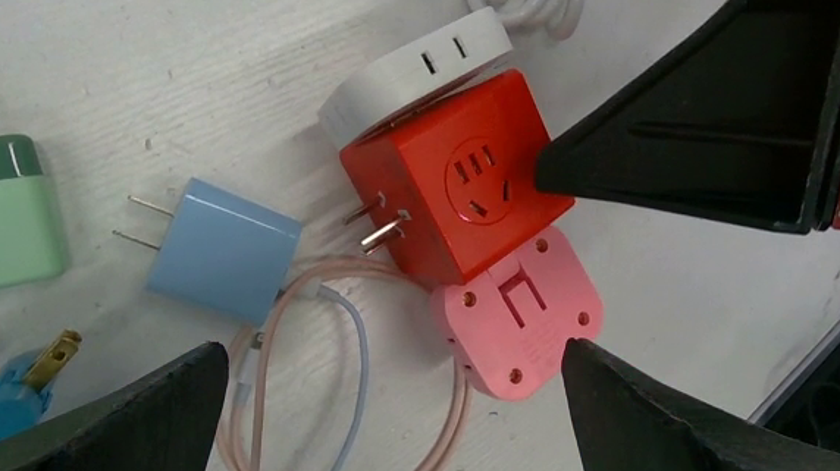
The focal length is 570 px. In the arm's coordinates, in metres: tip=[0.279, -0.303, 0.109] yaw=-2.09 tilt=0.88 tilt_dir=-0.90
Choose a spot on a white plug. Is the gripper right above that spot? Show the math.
White plug: at (439, 62)
Going straight down, the gripper lands at: (306, 303)
Gap right in the picture: about 0.025 m
Gap up in the picture: about 0.083 m
Picture right, in the arm's axes = (cos(yaw), sin(yaw)) = (cos(-2.09), sin(-2.09)) = (-0.496, -0.868)
Picture up, in the arm's axes = (-sin(yaw), cos(yaw)) = (0.868, -0.496)
Move = gap right * picture right + gap up * picture up = 0.025 * (-0.496, -0.868) + 0.083 * (0.868, -0.496) = (0.060, -0.063) m
Goal = tip + move = (0.279, -0.303) + (0.060, -0.063) = (0.339, -0.366) m
Distance to move = sqrt(0.060^2 + (-0.063)^2) = 0.087 m
Lined up (within 0.02 m)? 0.087 >= 0.02, so no
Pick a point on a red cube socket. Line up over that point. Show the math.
Red cube socket: at (442, 176)
Going straight down, the gripper lands at: (306, 303)
Gap right in the picture: about 0.032 m
Gap up in the picture: about 0.049 m
Picture right, in the arm's axes = (cos(yaw), sin(yaw)) = (cos(-2.09), sin(-2.09)) = (-0.496, -0.868)
Picture up, in the arm's axes = (-sin(yaw), cos(yaw)) = (0.868, -0.496)
Move = gap right * picture right + gap up * picture up = 0.032 * (-0.496, -0.868) + 0.049 * (0.868, -0.496) = (0.027, -0.052) m
Goal = tip + move = (0.279, -0.303) + (0.027, -0.052) = (0.306, -0.355) m
Distance to move = sqrt(0.027^2 + (-0.052)^2) = 0.059 m
Lined up before the move (within 0.02 m)? 0.059 >= 0.02, so no
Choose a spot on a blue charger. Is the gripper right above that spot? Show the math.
Blue charger: at (228, 248)
Going straight down, the gripper lands at: (306, 303)
Gap right in the picture: about -0.034 m
Gap up in the picture: about 0.025 m
Picture right, in the arm's axes = (cos(yaw), sin(yaw)) = (cos(-2.09), sin(-2.09)) = (-0.496, -0.868)
Picture up, in the arm's axes = (-sin(yaw), cos(yaw)) = (0.868, -0.496)
Move = gap right * picture right + gap up * picture up = -0.034 * (-0.496, -0.868) + 0.025 * (0.868, -0.496) = (0.039, 0.017) m
Goal = tip + move = (0.279, -0.303) + (0.039, 0.017) = (0.318, -0.286) m
Distance to move = sqrt(0.039^2 + 0.017^2) = 0.043 m
Lined up (within 0.02 m)? 0.043 >= 0.02, so no
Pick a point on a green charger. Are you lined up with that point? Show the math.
Green charger: at (5, 226)
Going straight down, the gripper lands at: (306, 303)
Gap right in the picture: about -0.097 m
Gap up in the picture: about 0.031 m
Picture right, in the arm's axes = (cos(yaw), sin(yaw)) = (cos(-2.09), sin(-2.09)) = (-0.496, -0.868)
Picture up, in the arm's axes = (-sin(yaw), cos(yaw)) = (0.868, -0.496)
Move = gap right * picture right + gap up * picture up = -0.097 * (-0.496, -0.868) + 0.031 * (0.868, -0.496) = (0.075, 0.069) m
Goal = tip + move = (0.279, -0.303) + (0.075, 0.069) = (0.354, -0.234) m
Distance to move = sqrt(0.075^2 + 0.069^2) = 0.102 m
Lined up (within 0.02 m)? 0.102 >= 0.02, so no
